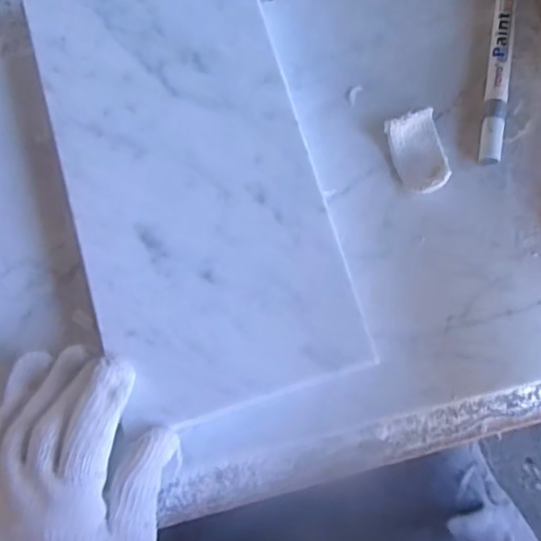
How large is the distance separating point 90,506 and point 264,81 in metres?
0.27

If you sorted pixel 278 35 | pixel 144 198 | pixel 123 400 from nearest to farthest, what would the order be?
pixel 123 400 → pixel 144 198 → pixel 278 35

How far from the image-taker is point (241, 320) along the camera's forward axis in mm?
364

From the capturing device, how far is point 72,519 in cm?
33.4

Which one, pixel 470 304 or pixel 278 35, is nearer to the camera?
pixel 470 304

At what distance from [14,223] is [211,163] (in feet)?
0.47

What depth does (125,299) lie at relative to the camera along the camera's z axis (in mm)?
373

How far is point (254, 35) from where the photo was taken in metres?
0.40

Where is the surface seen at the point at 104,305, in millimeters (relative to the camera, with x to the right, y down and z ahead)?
(-98, 20, 374)

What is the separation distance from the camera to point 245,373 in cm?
35.8

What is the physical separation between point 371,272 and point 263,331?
0.09 meters

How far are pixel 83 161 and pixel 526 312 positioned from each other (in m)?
0.30

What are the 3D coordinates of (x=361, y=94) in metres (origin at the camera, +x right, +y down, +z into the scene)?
(0.064, -0.124, 0.411)

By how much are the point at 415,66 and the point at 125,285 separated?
0.24 meters

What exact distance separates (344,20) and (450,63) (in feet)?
0.27

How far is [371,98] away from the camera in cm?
41.0

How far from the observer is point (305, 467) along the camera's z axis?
38.7 cm

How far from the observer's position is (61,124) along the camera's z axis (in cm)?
39.9

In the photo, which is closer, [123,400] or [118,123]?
[123,400]

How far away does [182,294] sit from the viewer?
36.9cm

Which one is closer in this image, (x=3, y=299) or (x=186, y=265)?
(x=186, y=265)

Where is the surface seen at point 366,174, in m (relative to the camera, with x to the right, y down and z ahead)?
(0.065, -0.065, 0.399)

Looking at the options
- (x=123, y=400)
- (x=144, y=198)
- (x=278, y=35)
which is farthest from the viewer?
(x=278, y=35)
